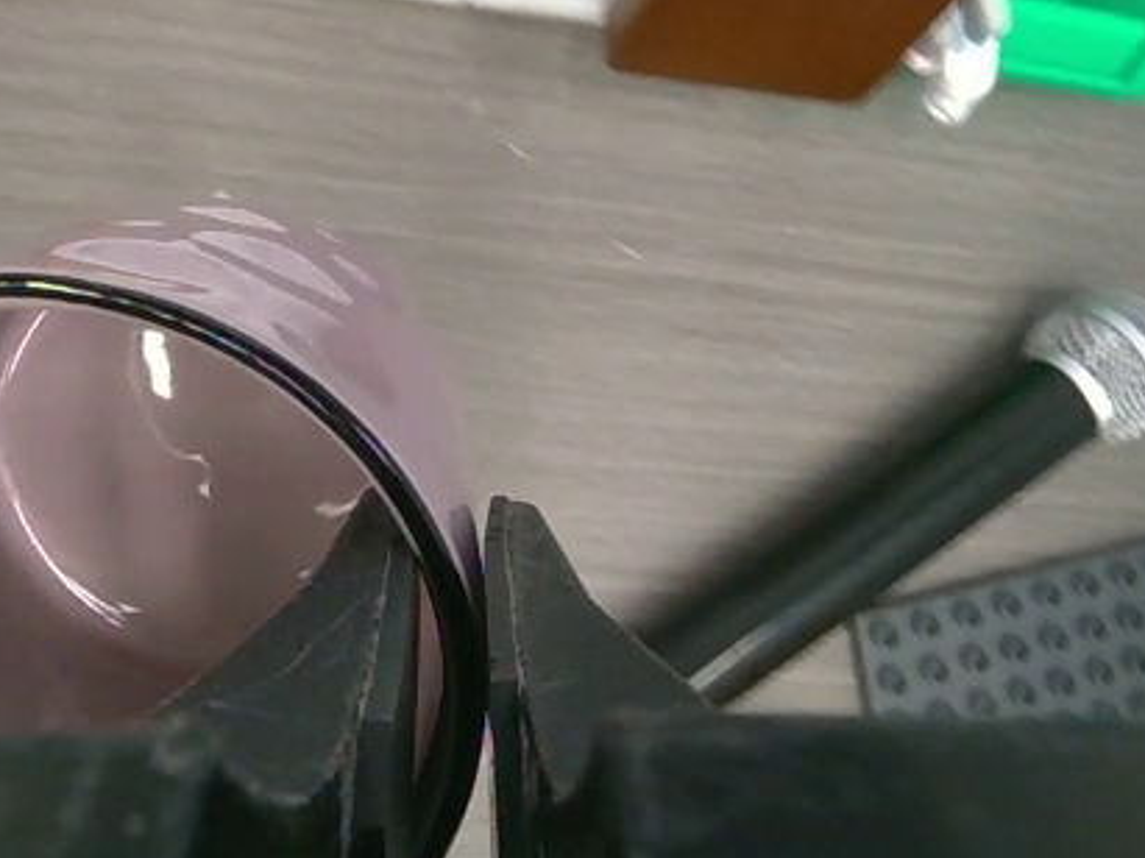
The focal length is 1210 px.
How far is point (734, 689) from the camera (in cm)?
37.2
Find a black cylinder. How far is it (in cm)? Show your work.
Position in the image: (915, 500)
Edge pixels: (839, 483), (907, 575)
Span in the image = √((907 - 839)² + (575 - 483)²) = 114 px
Physical span ≈ 3.6 cm
Distance = focal length × physical span / span in the image = 1210 × 3.6 / 114 = 38.2 cm
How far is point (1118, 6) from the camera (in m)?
0.42
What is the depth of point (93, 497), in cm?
18.8
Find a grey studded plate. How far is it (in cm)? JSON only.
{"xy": [1054, 639], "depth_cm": 42.2}
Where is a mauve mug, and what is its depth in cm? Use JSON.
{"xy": [4, 491], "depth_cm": 18.2}
